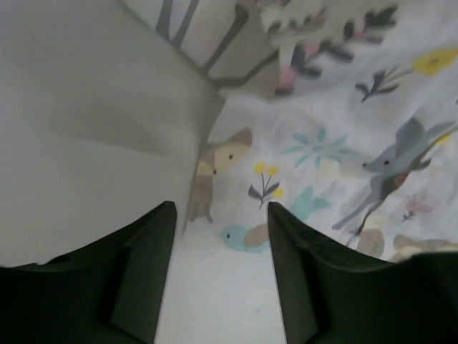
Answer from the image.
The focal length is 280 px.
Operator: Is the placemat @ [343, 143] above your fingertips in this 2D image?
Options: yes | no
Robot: yes
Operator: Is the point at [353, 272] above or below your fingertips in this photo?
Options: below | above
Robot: below
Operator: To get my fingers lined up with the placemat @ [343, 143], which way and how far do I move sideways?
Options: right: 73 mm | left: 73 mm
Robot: right: 73 mm
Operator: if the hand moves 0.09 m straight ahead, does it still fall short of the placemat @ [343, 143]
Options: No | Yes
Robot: No
